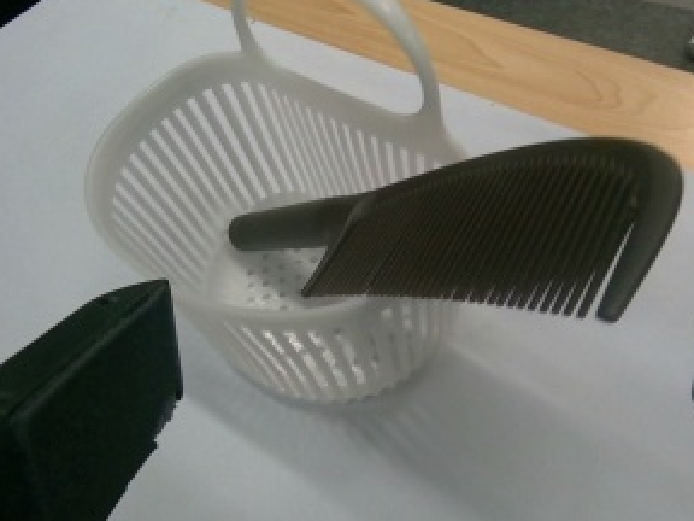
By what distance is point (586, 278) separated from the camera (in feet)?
0.299

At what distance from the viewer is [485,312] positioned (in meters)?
0.234

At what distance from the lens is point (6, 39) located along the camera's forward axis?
0.440 meters

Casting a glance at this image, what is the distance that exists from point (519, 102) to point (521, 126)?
0.162 feet

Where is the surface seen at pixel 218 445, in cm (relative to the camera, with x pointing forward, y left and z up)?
(22.6, 5.4, -7.9)

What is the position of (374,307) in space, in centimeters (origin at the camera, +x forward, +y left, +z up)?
(14.8, -0.8, -1.3)

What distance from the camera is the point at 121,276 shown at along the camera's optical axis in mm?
287

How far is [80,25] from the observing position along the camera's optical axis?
0.434m

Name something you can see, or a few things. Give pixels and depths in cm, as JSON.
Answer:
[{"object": "basket", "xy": [177, 189], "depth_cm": 23.7}, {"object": "comb", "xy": [504, 237], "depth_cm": 11.4}]

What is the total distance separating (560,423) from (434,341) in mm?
60

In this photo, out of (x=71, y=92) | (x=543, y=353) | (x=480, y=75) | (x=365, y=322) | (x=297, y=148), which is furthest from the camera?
(x=71, y=92)

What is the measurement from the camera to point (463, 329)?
231 mm

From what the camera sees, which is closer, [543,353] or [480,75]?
[543,353]

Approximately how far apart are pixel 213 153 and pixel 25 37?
30.1 centimetres

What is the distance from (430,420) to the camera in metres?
0.213

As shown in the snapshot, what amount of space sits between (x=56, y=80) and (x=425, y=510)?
386 mm

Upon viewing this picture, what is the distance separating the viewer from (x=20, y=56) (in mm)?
424

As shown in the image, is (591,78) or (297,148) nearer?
(297,148)
